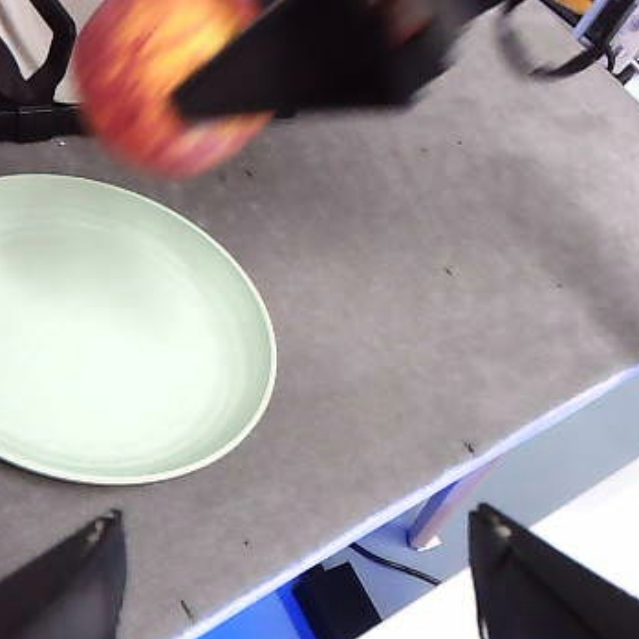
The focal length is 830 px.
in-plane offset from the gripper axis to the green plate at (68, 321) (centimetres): left: 12 and down: 6
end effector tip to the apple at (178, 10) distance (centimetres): 19
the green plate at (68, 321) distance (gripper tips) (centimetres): 33
